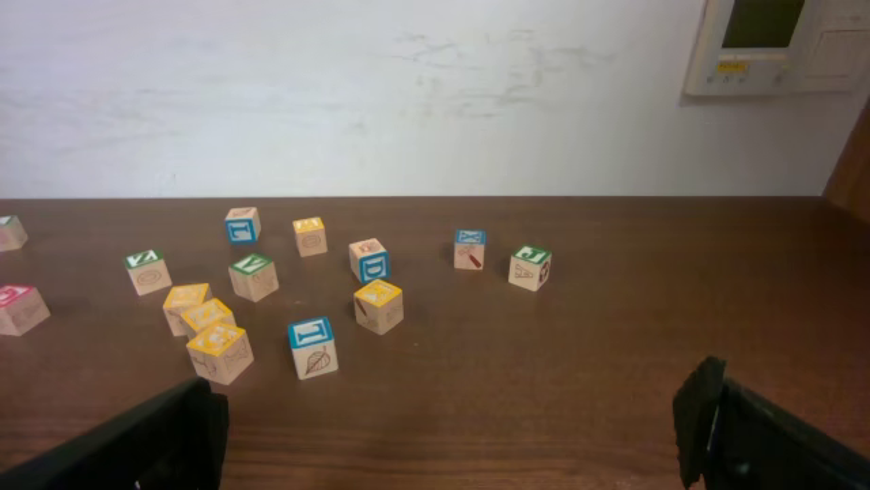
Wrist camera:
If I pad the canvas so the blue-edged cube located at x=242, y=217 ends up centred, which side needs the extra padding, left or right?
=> left
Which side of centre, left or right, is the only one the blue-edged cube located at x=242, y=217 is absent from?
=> right
